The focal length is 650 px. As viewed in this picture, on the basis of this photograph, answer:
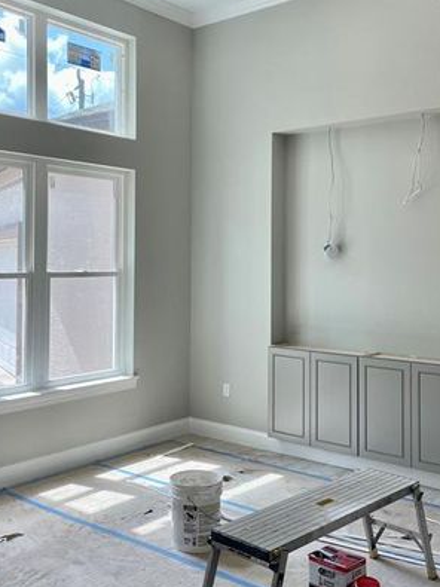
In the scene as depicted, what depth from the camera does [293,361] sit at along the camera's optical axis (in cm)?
507

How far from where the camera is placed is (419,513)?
10.4 ft

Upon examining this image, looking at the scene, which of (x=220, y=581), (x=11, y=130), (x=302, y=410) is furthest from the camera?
(x=302, y=410)

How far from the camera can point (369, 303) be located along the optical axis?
4.94m

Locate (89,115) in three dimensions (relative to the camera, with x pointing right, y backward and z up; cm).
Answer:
(-100, -490, 137)

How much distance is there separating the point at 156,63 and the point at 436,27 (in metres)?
2.22

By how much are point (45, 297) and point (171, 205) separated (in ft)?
4.82

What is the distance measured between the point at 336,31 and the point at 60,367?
3243 mm

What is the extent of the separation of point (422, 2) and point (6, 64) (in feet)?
9.48

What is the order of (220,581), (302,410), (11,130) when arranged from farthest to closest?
(302,410) → (11,130) → (220,581)

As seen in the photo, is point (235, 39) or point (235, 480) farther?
point (235, 39)

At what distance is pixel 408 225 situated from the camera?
186 inches

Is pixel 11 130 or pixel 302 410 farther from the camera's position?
pixel 302 410

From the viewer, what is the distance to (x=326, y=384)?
489cm

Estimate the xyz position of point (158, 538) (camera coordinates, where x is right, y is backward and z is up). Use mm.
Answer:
(-339, -3635, -1337)

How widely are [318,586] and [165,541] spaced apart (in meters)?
1.10

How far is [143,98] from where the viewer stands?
5220mm

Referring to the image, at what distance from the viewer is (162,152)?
5.42 m

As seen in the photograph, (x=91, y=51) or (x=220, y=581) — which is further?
(x=91, y=51)

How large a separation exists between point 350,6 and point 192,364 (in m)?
3.20

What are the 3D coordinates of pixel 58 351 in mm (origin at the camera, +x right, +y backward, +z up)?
(-1182, -4775, -422)

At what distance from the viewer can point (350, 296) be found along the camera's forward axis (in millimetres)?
5032

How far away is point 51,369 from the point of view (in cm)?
472
